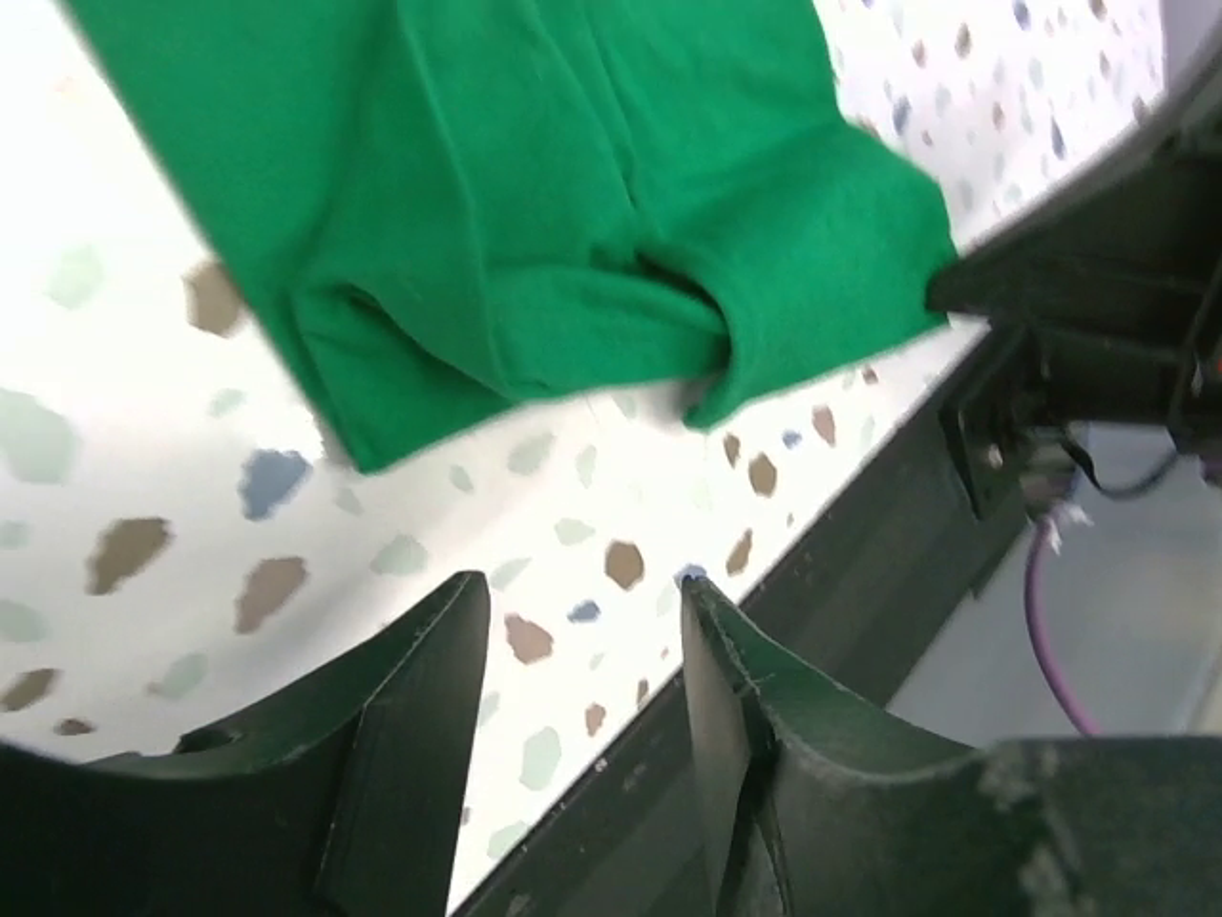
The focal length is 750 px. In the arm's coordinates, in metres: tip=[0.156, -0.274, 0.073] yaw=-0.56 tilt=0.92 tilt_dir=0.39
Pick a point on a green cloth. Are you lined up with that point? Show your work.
Green cloth: pixel (562, 234)
Where the gripper would land if lowered straight down: (440, 527)
Gap right in the image ~ 0.027 m
Gap up in the image ~ 0.077 m
Image right, in the arm's axes = (cos(yaw), sin(yaw)) = (cos(-0.56), sin(-0.56)) = (0.847, -0.531)
Image up, in the arm's axes = (-sin(yaw), cos(yaw)) = (0.531, 0.847)
Move = gap right * image right + gap up * image up = 0.027 * (0.847, -0.531) + 0.077 * (0.531, 0.847) = (0.064, 0.051) m
Goal = tip + move = (0.156, -0.274) + (0.064, 0.051) = (0.220, -0.223) m
Length of the move = sqrt(0.064**2 + 0.051**2) = 0.082 m
Lined up (within 0.02 m)? 0.082 >= 0.02, so no
